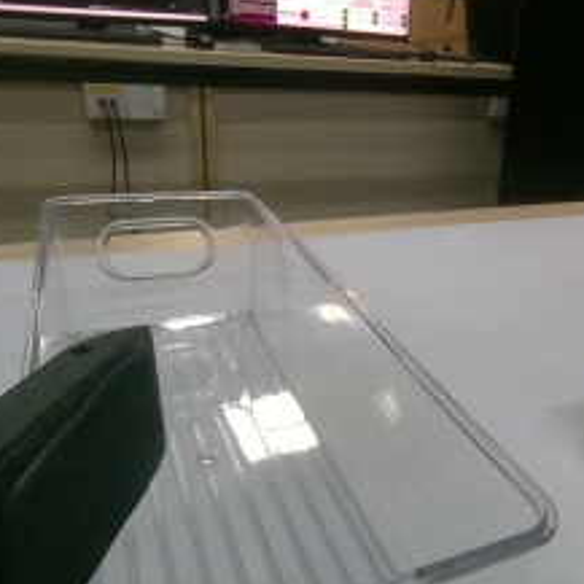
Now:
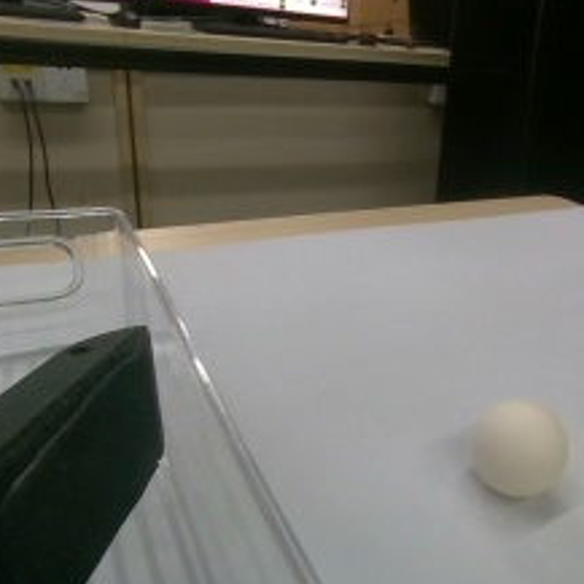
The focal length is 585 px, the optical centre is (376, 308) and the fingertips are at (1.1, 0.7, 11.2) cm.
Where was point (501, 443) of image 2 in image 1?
out of view
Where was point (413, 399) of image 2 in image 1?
[523, 373]
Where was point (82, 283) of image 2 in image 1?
[212, 261]
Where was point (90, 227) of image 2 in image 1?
[226, 208]
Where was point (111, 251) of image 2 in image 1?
[241, 231]
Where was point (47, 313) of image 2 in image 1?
[178, 290]
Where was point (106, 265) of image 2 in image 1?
[235, 244]
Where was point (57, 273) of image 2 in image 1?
[188, 251]
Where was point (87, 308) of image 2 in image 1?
[216, 285]
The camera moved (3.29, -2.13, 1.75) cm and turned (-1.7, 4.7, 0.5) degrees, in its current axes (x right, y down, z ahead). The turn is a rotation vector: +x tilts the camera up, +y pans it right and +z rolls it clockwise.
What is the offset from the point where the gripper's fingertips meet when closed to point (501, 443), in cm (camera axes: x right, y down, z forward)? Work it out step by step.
Match in image 1: out of view, so can't triangulate
Depth ≈ 22.6 cm
Right of the camera = (x − centre x) × depth / focal length = (501 − 376) × 22.6 / 585 = 4.8 cm
Down from the camera = (y − centre y) × depth / focal length = (443 − 308) × 22.6 / 585 = 5.2 cm
From the fingertips = (right, down, depth) − fingertips = (4.8, 5.2, 22.6) − (1.1, 0.7, 11.2) = (3.7, 4.5, 11.4) cm
Is that point where the fingertips would close? no
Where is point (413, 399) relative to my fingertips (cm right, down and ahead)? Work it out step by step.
Match in image 1: (523, 373)
Lens distortion: small
Corrected for the turn = (523, 373) rotated by (1.7, -4.7, -0.5) degrees = (473, 353)
Shift in x = 473 − 413 = 60 px
Pixels from centre = 473 − 376 = 97 px
Depth = (focal length × move right − pixels from centre × move ahead) / shift = (585 × 3.29 − 97 × 1.75) / 60 = (1924.65 − 169.75) / 60 = 1754.9 / 60 = 29.2 cm
Right of the camera = (x − centre x) × depth / focal length = (413 − 376) × 29.2 / 585 = 1.8 cm
Down from the camera = (y − centre y) × depth / focal length = (399 − 308) × 29.2 / 585 = 4.5 cm
From the fingertips = (right, down, depth) − fingertips = (1.8, 4.5, 29.2) − (1.1, 0.7, 11.2) = (0.7, 3.8, 18.0) cm
Is that point where the fingertips would close? no
